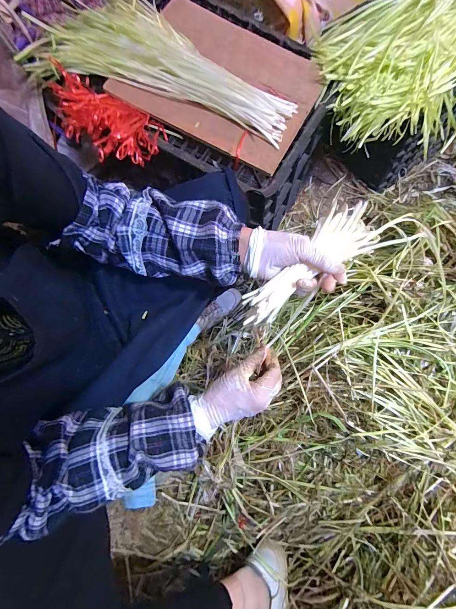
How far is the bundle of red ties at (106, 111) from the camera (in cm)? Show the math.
Edge pixels: (47, 87), (159, 151)
Real size: about 24.1 cm
Size in pixels = sqrt((159 - 47)^2 + (151 - 87)^2) = 129 px
Focal length: about 280 px
Distance from the camera = focal length * real size / size in pixels = 280 * 24.1 / 129 = 52.3 cm
